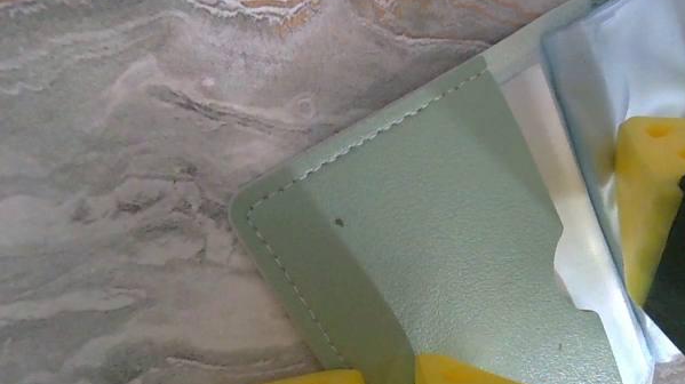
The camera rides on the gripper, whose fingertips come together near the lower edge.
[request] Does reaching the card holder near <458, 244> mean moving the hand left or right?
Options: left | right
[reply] right
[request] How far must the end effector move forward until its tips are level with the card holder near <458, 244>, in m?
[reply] 0.009 m
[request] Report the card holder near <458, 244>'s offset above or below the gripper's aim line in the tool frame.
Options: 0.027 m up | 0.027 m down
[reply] 0.027 m up
